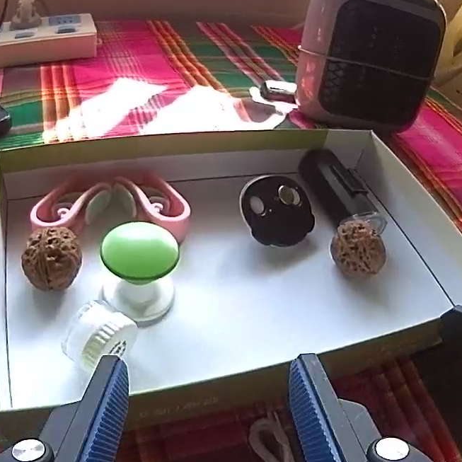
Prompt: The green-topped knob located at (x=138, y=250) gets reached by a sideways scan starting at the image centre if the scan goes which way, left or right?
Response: left

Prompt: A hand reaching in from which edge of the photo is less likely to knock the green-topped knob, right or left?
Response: right

